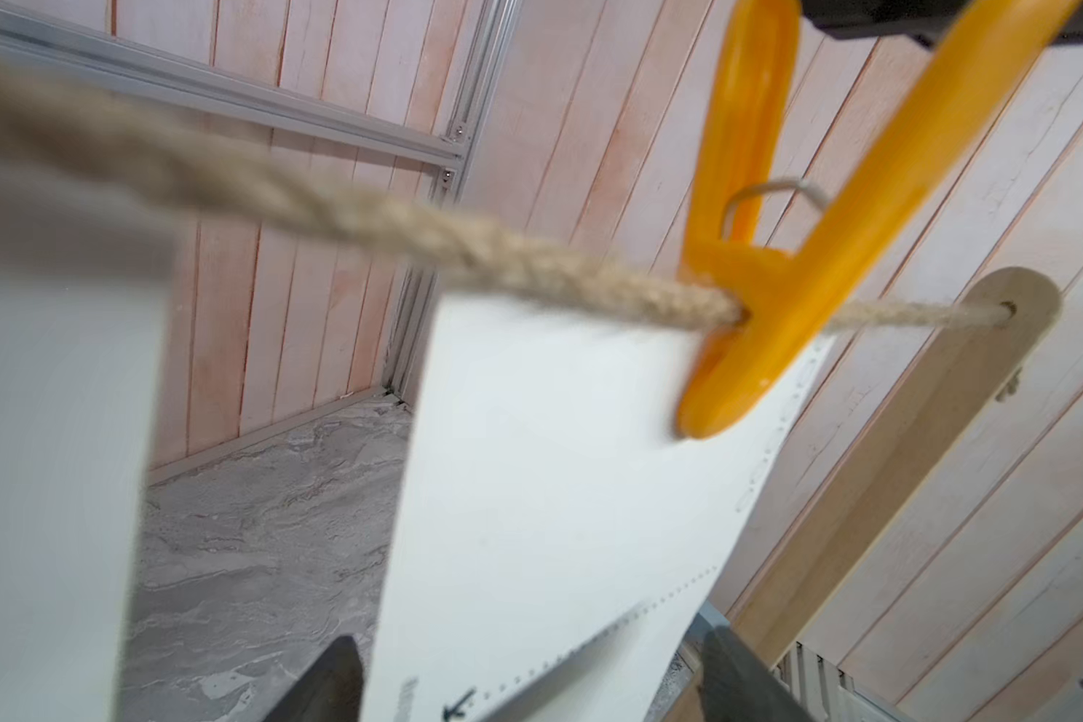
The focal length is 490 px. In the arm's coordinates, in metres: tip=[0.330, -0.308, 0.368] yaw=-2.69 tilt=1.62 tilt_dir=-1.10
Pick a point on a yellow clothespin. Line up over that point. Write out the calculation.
Yellow clothespin: pixel (790, 266)
Where the gripper would land: (533, 648)
Offset right in the picture: about 0.009 m
Offset up in the picture: about -0.003 m
Picture right, in the arm's axes = (cos(yaw), sin(yaw)) = (cos(-2.69), sin(-2.69)) = (-0.900, -0.436)
Picture up, in the arm's axes = (-sin(yaw), cos(yaw)) = (0.436, -0.900)
Move = offset right * picture right + offset up * picture up = 0.009 * (-0.900, -0.436) + (-0.003) * (0.436, -0.900) = (-0.009, -0.001) m
Goal = tip + move = (0.330, -0.308) + (-0.009, -0.001) = (0.321, -0.309) m
Length of the move = sqrt((-0.009)^2 + (-0.001)^2) = 0.009 m
Lined up already (within 0.02 m)? 0.009 < 0.02, so yes
